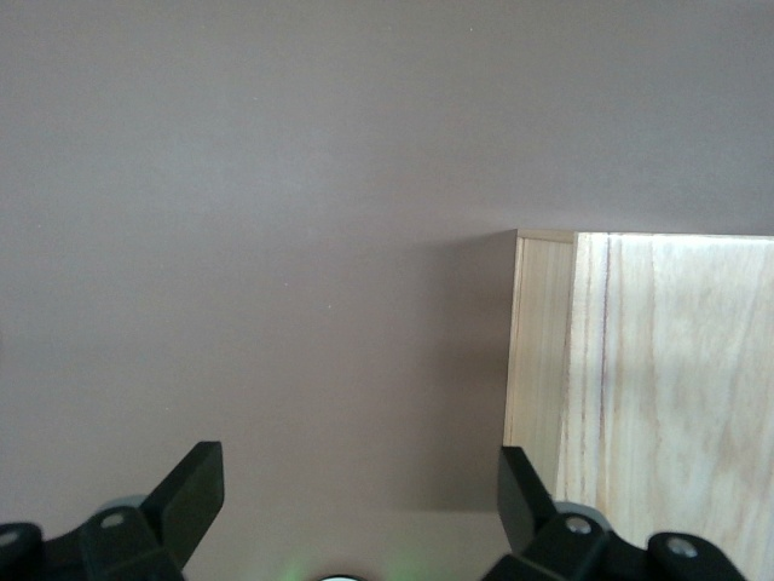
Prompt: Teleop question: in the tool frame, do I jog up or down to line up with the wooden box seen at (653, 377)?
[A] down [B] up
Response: A

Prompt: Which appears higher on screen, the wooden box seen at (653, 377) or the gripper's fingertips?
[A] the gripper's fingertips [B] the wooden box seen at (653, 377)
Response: B

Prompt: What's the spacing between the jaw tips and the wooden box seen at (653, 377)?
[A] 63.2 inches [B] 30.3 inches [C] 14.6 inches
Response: C

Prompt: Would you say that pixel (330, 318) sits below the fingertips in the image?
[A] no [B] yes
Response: A

